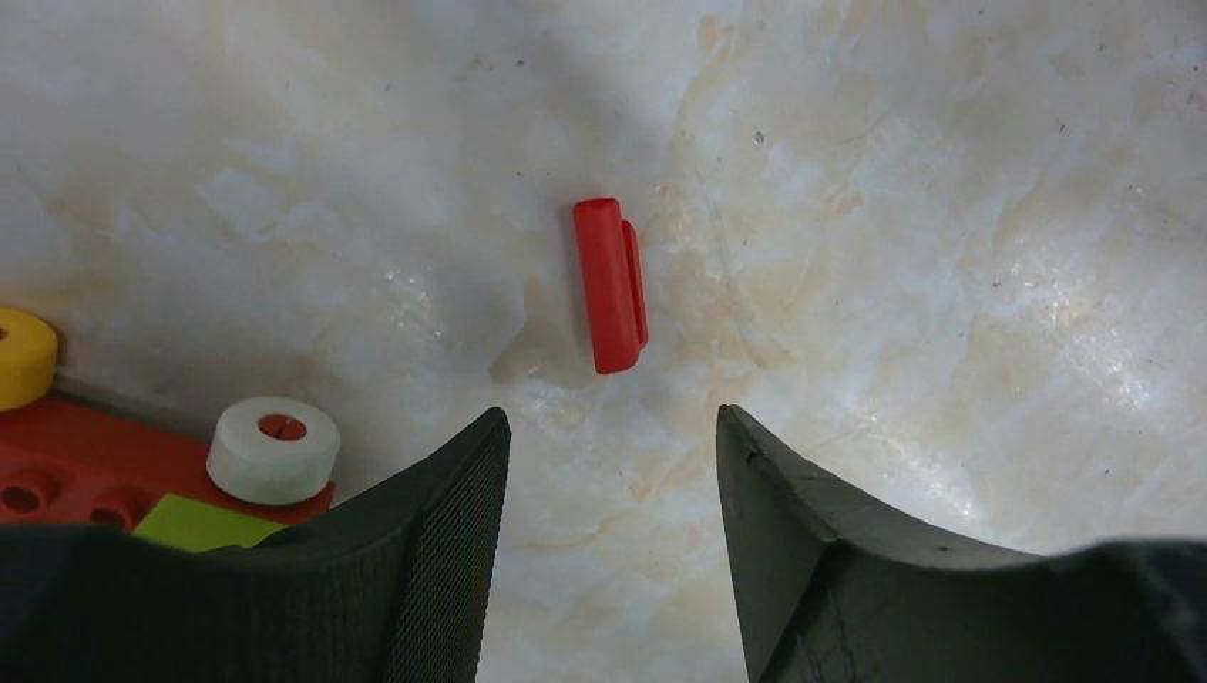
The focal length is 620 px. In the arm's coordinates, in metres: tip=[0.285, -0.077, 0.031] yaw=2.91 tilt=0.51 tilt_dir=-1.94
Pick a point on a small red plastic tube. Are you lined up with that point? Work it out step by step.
Small red plastic tube: at (609, 256)
Spot straight below the gripper: (608, 387)
Gap right in the picture: about -0.001 m
Gap up in the picture: about 0.038 m
Picture right, in the arm's axes = (cos(yaw), sin(yaw)) = (cos(2.91), sin(2.91)) = (-0.973, 0.230)
Picture up, in the arm's axes = (-sin(yaw), cos(yaw)) = (-0.230, -0.973)
Move = gap right * picture right + gap up * picture up = -0.001 * (-0.973, 0.230) + 0.038 * (-0.230, -0.973) = (-0.008, -0.037) m
New position = tip + move = (0.285, -0.077) + (-0.008, -0.037) = (0.277, -0.114) m
Distance to move = sqrt((-0.008)^2 + (-0.037)^2) = 0.038 m
Lined up (within 0.02 m)? 0.038 >= 0.02, so no
